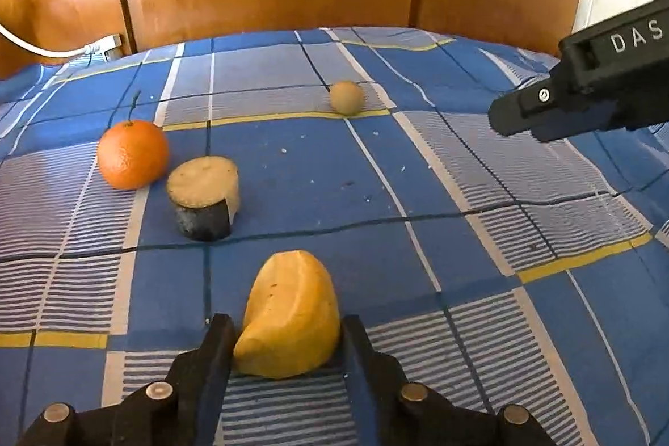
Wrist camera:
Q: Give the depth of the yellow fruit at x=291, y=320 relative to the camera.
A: ~9.9 centimetres
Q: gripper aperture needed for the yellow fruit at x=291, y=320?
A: ~3.0 centimetres
